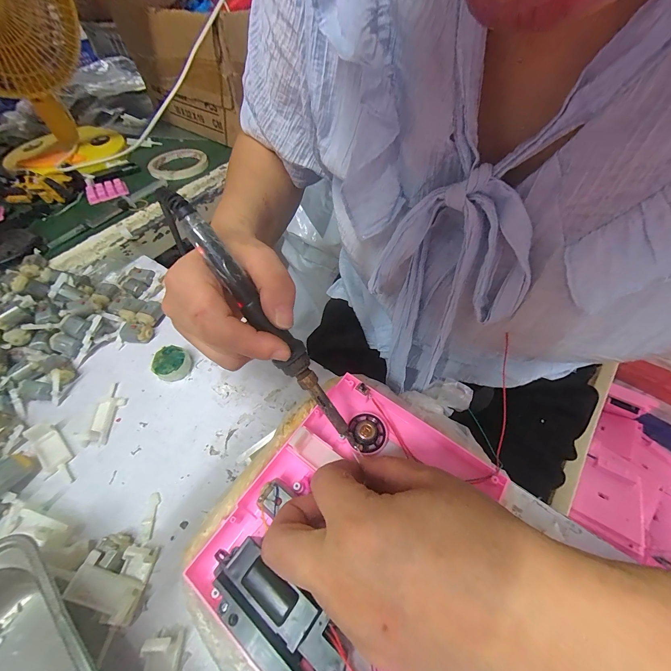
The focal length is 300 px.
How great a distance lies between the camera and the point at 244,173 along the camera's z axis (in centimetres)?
30.9

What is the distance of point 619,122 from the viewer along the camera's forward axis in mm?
131

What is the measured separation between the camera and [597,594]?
10.1 centimetres

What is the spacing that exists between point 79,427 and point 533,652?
34.1 cm

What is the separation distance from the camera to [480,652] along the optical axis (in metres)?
0.104

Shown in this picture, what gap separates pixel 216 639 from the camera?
0.171 meters

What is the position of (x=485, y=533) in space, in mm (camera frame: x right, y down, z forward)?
(58, 76, 118)

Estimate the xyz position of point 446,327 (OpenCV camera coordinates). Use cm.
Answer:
(8.2, -0.6, 22.5)

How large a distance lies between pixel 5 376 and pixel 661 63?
48.5 cm

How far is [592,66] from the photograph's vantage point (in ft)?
0.424

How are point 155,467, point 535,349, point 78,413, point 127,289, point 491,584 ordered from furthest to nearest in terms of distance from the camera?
1. point 127,289
2. point 78,413
3. point 155,467
4. point 535,349
5. point 491,584

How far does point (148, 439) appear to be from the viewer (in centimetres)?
26.4

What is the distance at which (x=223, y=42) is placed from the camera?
1.495 feet

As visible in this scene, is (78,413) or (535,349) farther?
(78,413)

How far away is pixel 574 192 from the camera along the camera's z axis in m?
0.152

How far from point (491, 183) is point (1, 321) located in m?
0.430

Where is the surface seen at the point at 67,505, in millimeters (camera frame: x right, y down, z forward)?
(-206, 131, 234)

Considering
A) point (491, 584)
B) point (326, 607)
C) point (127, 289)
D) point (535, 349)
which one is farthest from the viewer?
point (127, 289)

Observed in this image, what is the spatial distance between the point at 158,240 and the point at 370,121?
38.6cm

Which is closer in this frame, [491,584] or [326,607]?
[491,584]

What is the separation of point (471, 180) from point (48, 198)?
62.1 cm

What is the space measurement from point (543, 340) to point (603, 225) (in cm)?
8.4
